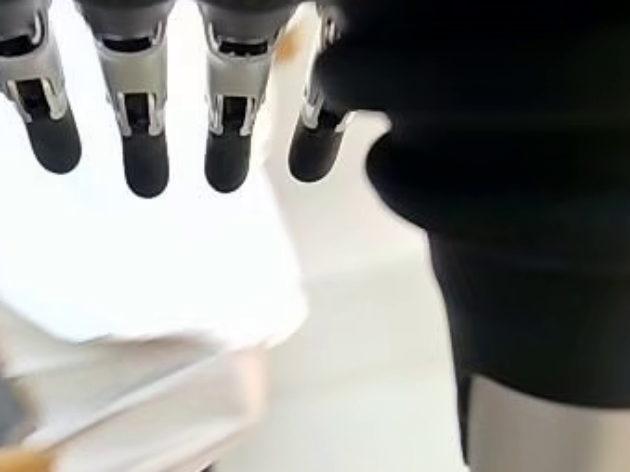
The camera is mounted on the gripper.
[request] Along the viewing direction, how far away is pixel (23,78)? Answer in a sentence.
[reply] The range from the camera to pixel (23,78) is 12.1 centimeters.
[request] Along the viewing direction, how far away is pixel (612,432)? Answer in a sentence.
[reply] The range from the camera to pixel (612,432) is 7.8 centimeters.
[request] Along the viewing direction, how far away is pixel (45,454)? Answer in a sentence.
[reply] The range from the camera to pixel (45,454) is 77.8 centimeters.
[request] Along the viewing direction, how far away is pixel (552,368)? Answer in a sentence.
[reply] The range from the camera to pixel (552,368) is 7.6 centimeters.
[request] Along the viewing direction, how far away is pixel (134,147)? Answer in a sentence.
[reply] The range from the camera to pixel (134,147) is 15.7 centimeters.
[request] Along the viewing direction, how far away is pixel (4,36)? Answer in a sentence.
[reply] The range from the camera to pixel (4,36) is 10.0 centimeters.
